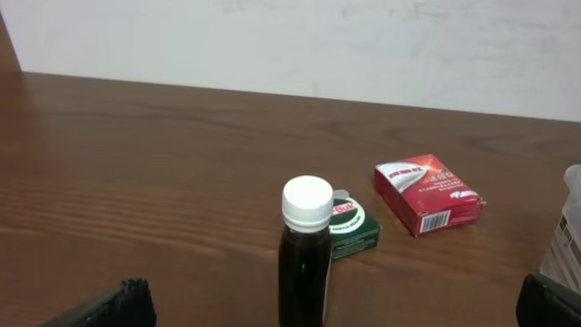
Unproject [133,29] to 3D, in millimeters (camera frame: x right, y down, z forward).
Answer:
(-237, -205, 604)

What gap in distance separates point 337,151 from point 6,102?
18.62 inches

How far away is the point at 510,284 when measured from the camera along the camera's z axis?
30.0 centimetres

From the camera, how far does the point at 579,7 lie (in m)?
0.476

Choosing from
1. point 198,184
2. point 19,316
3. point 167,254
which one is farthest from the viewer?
point 198,184

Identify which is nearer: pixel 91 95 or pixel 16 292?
pixel 16 292

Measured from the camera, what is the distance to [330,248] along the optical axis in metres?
0.233

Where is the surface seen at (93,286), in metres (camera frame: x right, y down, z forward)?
(-0.148, 0.092, 0.303)

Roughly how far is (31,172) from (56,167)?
2.3 cm

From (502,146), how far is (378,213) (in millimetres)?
241

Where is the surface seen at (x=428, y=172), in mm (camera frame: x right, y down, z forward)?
(139, 9, 375)

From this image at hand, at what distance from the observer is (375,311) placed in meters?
0.282

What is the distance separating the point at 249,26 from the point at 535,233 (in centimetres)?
45.6

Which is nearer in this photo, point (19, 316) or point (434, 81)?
point (19, 316)

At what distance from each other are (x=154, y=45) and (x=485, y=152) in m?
0.509

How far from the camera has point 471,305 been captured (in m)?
0.285

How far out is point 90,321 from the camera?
7.7 cm

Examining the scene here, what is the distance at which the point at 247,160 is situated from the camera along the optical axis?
45.8cm

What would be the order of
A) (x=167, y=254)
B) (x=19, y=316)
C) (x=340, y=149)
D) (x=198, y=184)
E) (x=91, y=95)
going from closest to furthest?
(x=19, y=316) < (x=167, y=254) < (x=198, y=184) < (x=340, y=149) < (x=91, y=95)

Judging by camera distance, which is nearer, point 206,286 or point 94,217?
point 206,286

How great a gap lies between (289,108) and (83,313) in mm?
520

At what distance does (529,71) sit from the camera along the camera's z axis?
0.531 metres

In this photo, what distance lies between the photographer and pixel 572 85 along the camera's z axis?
1.745 ft
